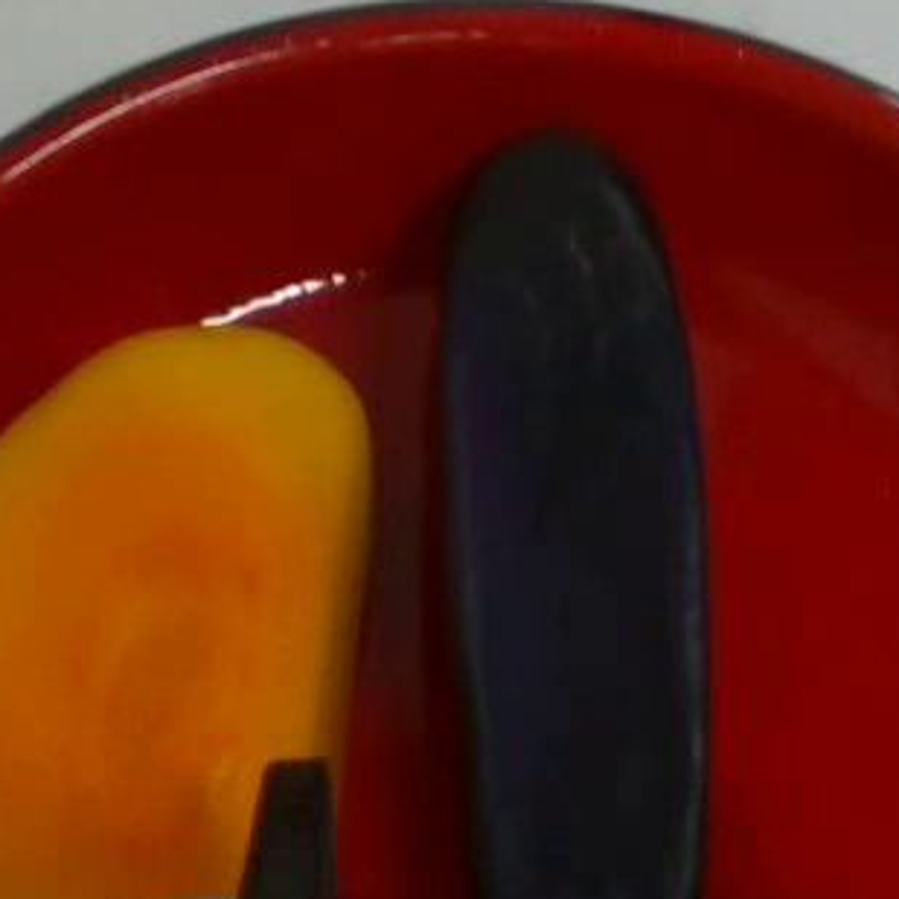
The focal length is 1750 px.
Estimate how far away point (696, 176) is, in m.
0.275
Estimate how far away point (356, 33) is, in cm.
26.1
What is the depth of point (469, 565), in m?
0.240
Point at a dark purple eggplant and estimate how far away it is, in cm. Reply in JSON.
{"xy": [568, 388], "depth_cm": 24.9}
